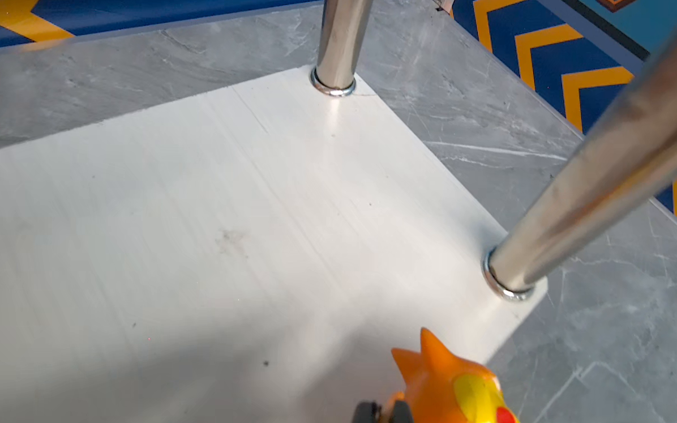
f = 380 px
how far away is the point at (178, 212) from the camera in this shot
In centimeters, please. 18.3 cm from the camera.
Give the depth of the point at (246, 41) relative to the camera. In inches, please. Maybe 14.6 in.
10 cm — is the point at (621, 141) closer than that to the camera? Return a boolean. false
